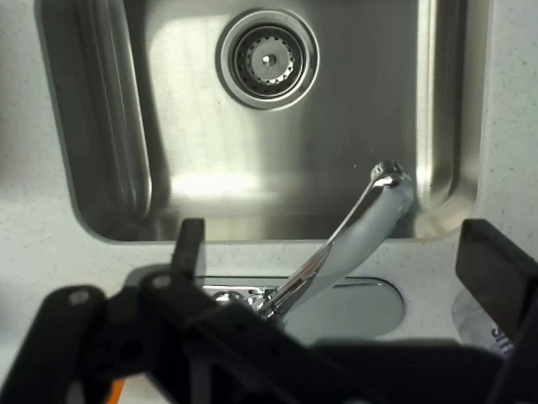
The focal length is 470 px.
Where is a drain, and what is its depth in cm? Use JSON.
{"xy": [266, 49], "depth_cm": 56.6}
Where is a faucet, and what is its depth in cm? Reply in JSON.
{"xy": [381, 207], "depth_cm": 27.5}
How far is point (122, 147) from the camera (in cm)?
57.8
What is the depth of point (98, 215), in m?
0.519
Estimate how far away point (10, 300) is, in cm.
52.4
